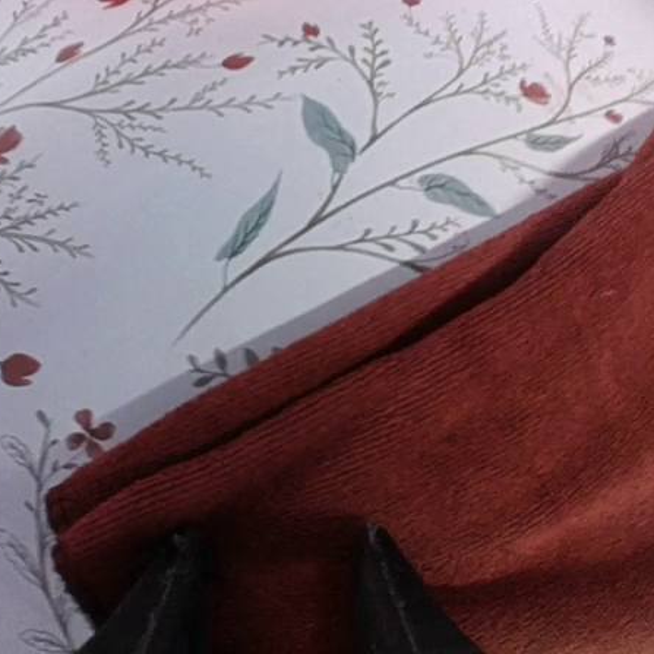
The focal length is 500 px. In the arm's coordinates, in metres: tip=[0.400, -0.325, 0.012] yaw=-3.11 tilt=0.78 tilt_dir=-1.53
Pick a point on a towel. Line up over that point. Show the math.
Towel: pixel (534, 411)
Going straight down, the gripper lands at: (279, 548)
Error right in the picture ≈ 0.055 m
Error up in the picture ≈ 0.025 m
Picture right, in the arm's axes = (cos(yaw), sin(yaw)) = (cos(-3.11), sin(-3.11)) = (-1.000, -0.032)
Picture up, in the arm's axes = (-sin(yaw), cos(yaw)) = (0.032, -1.000)
Move = error right * picture right + error up * picture up = 0.055 * (-1.000, -0.032) + 0.025 * (0.032, -1.000) = (-0.054, -0.027) m
Target = tip + move = (0.400, -0.325) + (-0.054, -0.027) = (0.346, -0.352) m
Length of the move = sqrt((-0.054)^2 + (-0.027)^2) = 0.060 m
Lined up before moving (within 0.02 m)? 0.060 >= 0.02, so no
